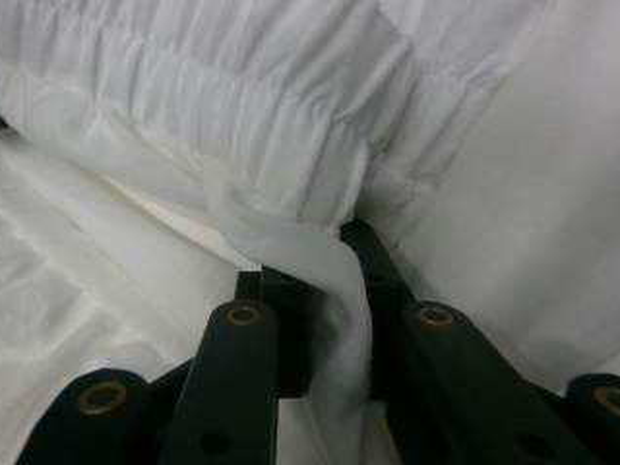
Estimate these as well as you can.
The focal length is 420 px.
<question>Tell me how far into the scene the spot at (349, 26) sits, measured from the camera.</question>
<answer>94 millimetres from the camera.</answer>
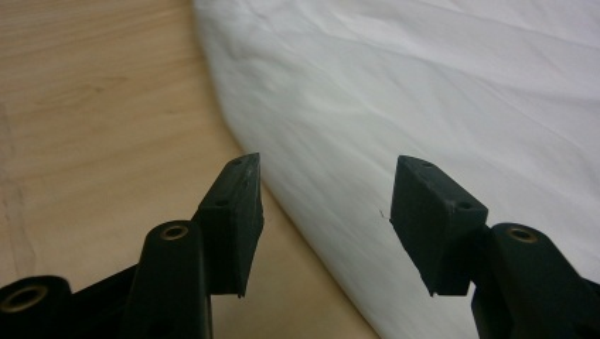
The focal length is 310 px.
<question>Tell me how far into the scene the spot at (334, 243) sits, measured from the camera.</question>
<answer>177 millimetres from the camera.</answer>
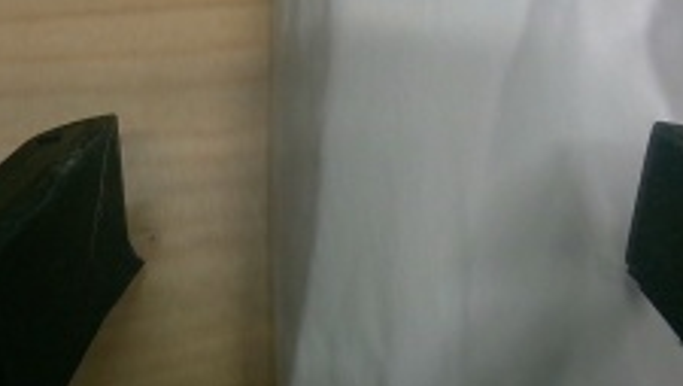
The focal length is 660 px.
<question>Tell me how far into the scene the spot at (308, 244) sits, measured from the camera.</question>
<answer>95 millimetres from the camera.</answer>
